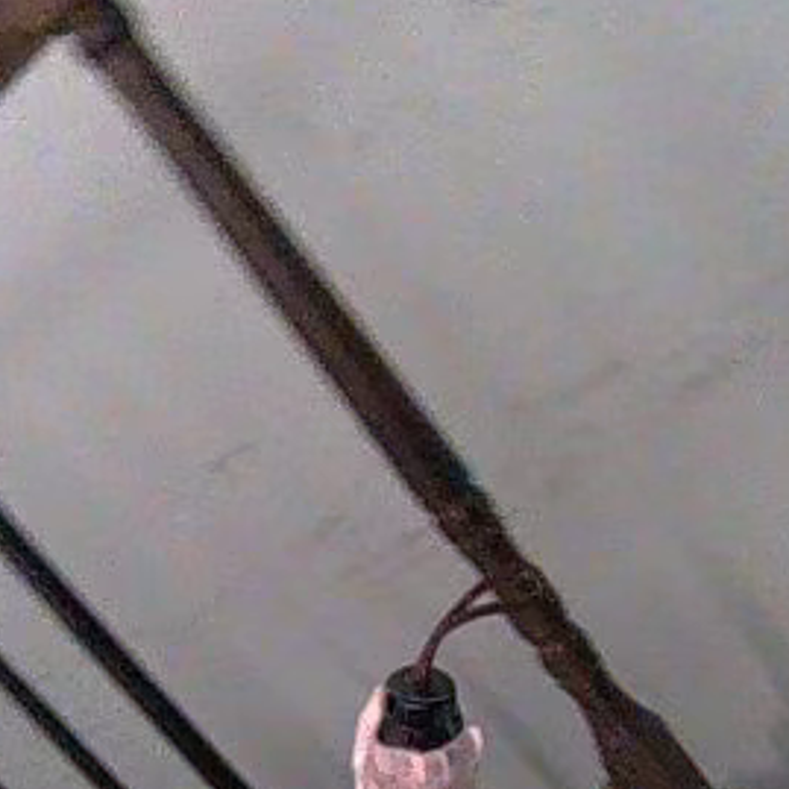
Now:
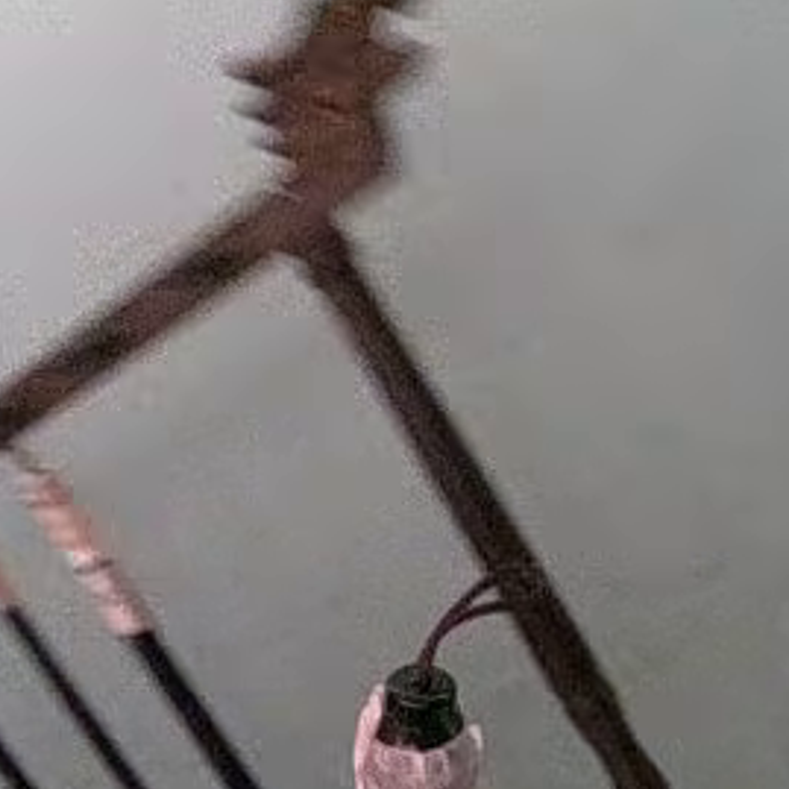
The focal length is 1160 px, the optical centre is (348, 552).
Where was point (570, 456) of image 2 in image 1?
[440, 264]
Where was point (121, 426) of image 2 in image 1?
out of view
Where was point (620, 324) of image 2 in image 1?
[475, 105]
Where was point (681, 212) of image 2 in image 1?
out of view
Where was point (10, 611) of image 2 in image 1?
out of view
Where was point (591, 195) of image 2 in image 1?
out of view
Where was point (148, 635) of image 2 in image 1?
out of view
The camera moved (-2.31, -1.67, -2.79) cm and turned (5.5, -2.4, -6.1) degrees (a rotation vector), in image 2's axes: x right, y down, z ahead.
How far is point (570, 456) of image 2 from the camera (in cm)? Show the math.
Same point in image 1: (440, 264)
Lens distortion: small
Corrected for the turn = (440, 264) rotated by (-5.5, 2.4, 6.1) degrees = (511, 392)
Shift in y = 392 - 456 = -64 px
Pixels from centre = 392 - 552 = -160 px
Depth = (focal length × move down - pixels from centre × move ahead) / shift = (1160 × (-1.67) - (-160) × (-2.79)) / (-64) = (-1937.2 - 446.4) / (-64) = -2383.6 / (-64) = 37.2 cm
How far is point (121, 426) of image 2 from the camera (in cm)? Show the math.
Same point in image 1: out of view, so can't triangulate
Depth ≈ 45.2 cm
